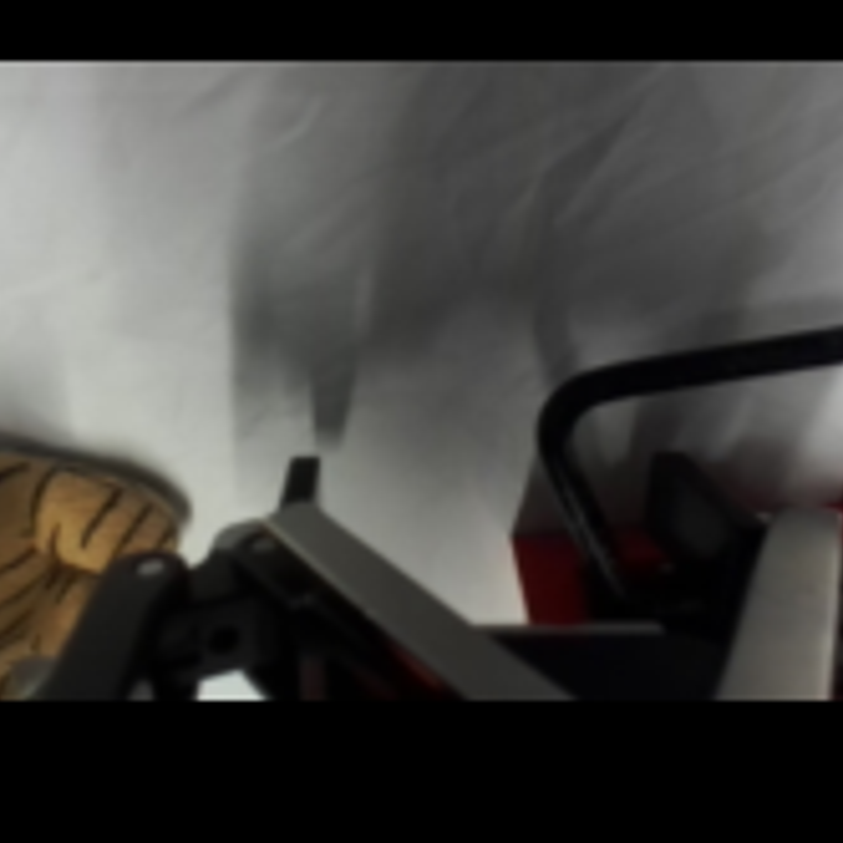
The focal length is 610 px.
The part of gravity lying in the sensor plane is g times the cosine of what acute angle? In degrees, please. 63
